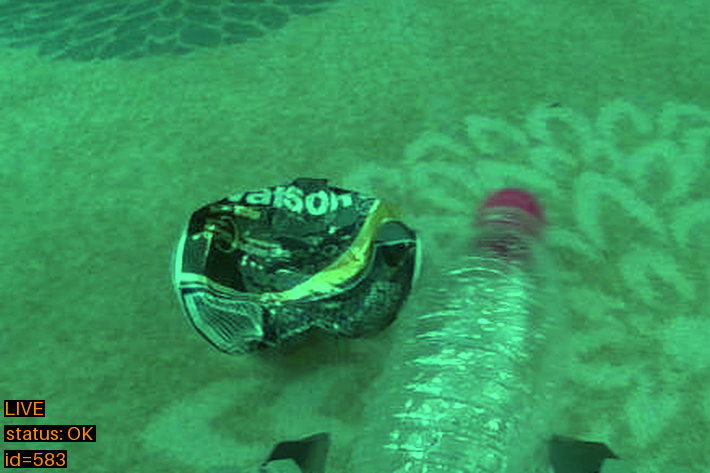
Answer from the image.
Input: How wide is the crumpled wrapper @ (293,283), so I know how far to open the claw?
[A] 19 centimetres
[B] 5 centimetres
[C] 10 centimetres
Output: C
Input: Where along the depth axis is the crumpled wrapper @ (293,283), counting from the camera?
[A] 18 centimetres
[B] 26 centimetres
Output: B
